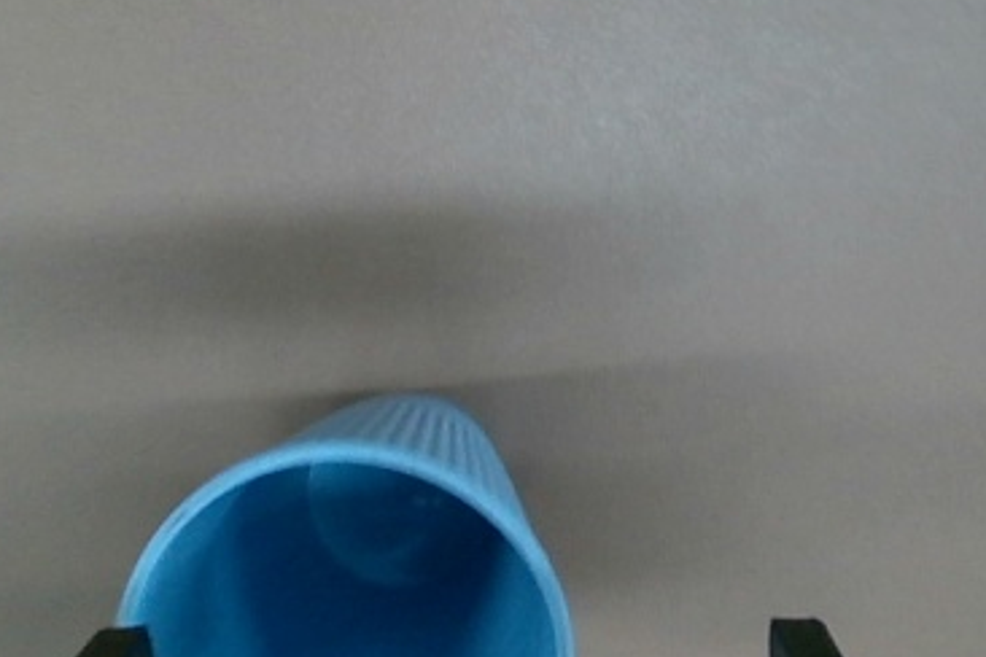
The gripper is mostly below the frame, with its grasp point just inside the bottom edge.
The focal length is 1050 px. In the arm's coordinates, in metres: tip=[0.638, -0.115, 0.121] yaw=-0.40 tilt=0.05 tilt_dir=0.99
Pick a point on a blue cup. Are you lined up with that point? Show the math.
Blue cup: pixel (348, 601)
Going straight down, the gripper lands at: (484, 453)
Offset right in the image ≈ -0.034 m
Offset up in the image ≈ -0.032 m
Image right, in the arm's axes = (cos(yaw), sin(yaw)) = (cos(-0.40), sin(-0.40)) = (0.921, -0.389)
Image up, in the arm's axes = (-sin(yaw), cos(yaw)) = (0.389, 0.921)
Move = offset right × image right + offset up × image up = -0.034 × (0.921, -0.389) + (-0.032) × (0.389, 0.921) = (-0.044, -0.016) m
New position = tip + move = (0.638, -0.115) + (-0.044, -0.016) = (0.594, -0.131) m
Distance to move = √((-0.044)² + (-0.016)²) = 0.047 m
Lined up (within 0.02 m)? 0.047 ≥ 0.02, so no
